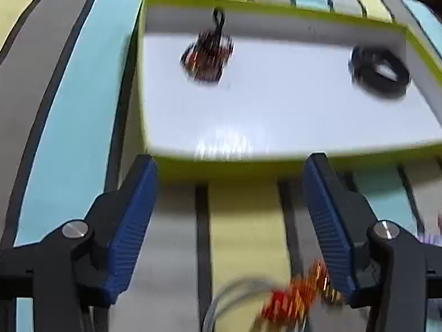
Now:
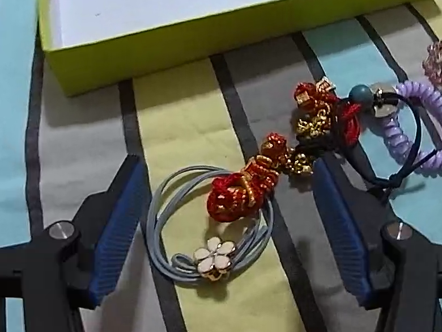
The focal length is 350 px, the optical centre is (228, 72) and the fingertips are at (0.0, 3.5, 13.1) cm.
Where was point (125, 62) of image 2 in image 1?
[206, 171]
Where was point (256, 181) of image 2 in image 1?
[297, 295]
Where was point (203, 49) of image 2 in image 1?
[272, 173]
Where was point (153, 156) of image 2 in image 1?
[220, 260]
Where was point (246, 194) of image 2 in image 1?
[287, 305]
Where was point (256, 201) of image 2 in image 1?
[294, 312]
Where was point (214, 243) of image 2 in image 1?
out of view
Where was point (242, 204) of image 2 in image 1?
[283, 313]
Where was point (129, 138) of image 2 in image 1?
[200, 239]
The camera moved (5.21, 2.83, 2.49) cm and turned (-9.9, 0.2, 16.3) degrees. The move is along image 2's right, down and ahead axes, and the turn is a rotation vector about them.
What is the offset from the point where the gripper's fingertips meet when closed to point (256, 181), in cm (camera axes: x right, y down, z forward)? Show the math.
Match in image 1: (297, 295)
Lens distortion: too large to triangulate
Depth ≈ 13.8 cm
Right of the camera ≈ 1.2 cm
Down from the camera ≈ 4.5 cm
Offset = (right, down, depth) − fingertips = (1.2, 4.5, 13.8) − (0.0, 3.5, 13.1) = (1.2, 1.0, 0.7) cm
Between the fingers? maybe
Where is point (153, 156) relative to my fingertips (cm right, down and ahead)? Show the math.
Match in image 1: (220, 260)
Lens distortion: large, but it has little effect on this depth
With the camera's turn undone = (220, 260) rotated by (9.9, -0.2, -16.3) degrees = (261, 184)
Shift in x = 261 − 153 = 108 px
Pixels from centre = 261 − 228 = 33 px
Depth = (focal length × move right − pixels from centre × move ahead) / shift = (350 × 5.21 − 33 × 2.49) / 108 = (1823.5 − 82.17) / 108 = 1741.33 / 108 = 16.1 cm
Right of the camera ≈ -3.6 cm
Down from the camera ≈ 4.0 cm
Offset = (right, down, depth) − fingertips = (-3.6, 4.0, 16.1) − (0.0, 3.5, 13.1) = (-3.6, 0.5, 3.0) cm
Between the fingers? no
